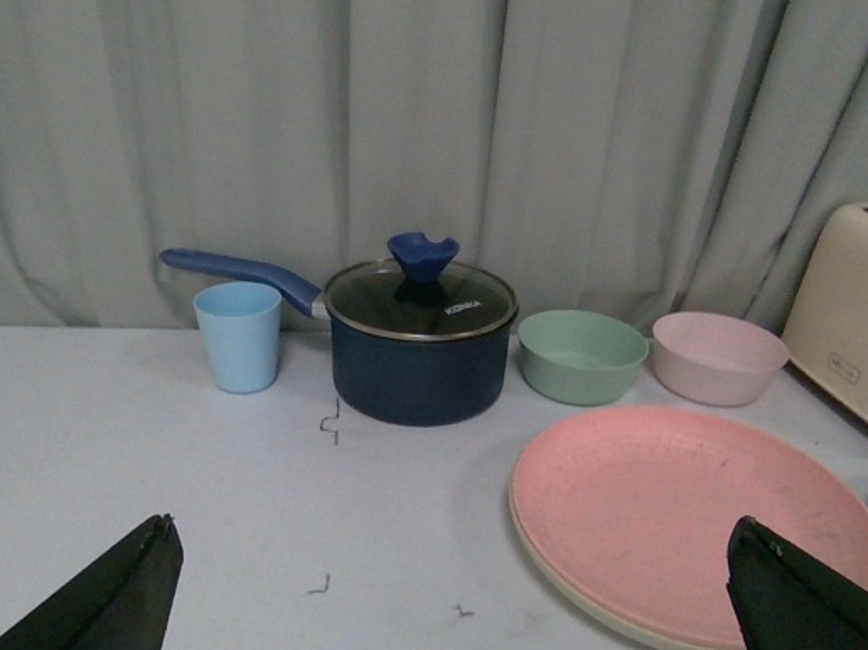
the pink plate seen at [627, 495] side-to-side offset from the jaws: right by 0.172m
the pink plate depth from viewpoint: 0.487m
